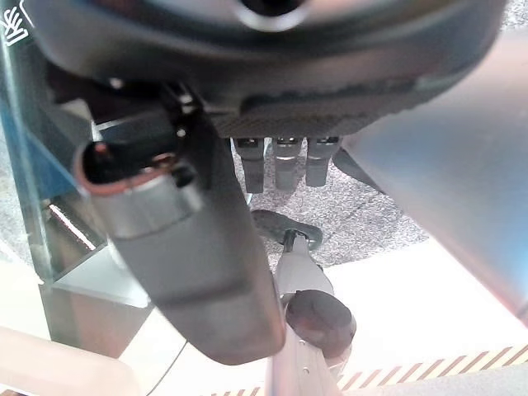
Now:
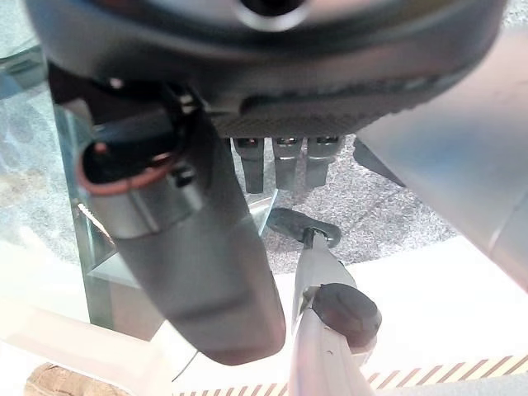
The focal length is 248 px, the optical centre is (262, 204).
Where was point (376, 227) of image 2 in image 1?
[357, 228]
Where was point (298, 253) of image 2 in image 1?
[279, 256]
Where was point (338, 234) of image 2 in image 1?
[320, 236]
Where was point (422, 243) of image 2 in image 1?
[402, 244]
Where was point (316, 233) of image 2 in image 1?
[297, 235]
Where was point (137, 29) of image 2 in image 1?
on the gripper
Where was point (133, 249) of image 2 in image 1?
on the gripper
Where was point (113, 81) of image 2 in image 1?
on the gripper
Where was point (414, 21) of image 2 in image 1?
on the gripper
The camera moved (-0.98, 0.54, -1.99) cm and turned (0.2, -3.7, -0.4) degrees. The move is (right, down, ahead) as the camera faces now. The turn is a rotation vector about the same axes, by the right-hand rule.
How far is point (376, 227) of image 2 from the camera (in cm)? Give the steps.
Match in image 1: (357, 228)
Lens distortion: small
With the camera's turn undone = (357, 228) rotated by (-0.2, 3.7, 0.4) degrees = (376, 230)
Shift in y = 230 − 227 = 3 px, too small to triangulate
Depth by eye ≈ 64.2 cm
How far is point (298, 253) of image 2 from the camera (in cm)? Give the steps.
Match in image 1: (279, 256)
Lens distortion: small
With the camera's turn undone = (279, 256) rotated by (-0.2, 3.7, 0.4) degrees = (295, 257)
Shift in y = 257 − 253 = 4 px, too small to triangulate
Depth by eye ≈ 69.2 cm
